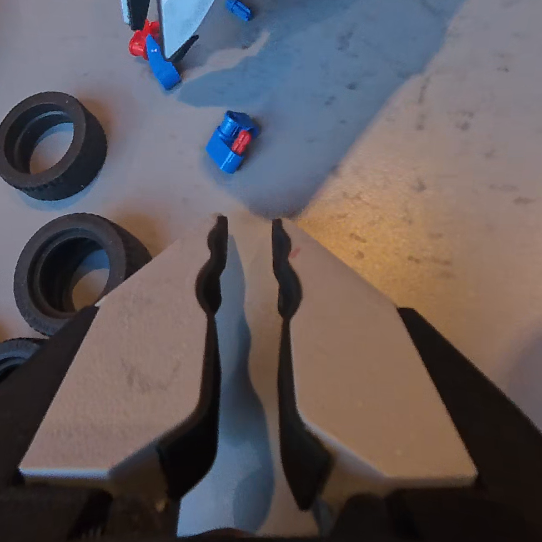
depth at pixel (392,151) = 0.157 meters
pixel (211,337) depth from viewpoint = 0.088 meters
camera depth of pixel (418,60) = 0.163 meters
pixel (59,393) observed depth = 0.074 meters
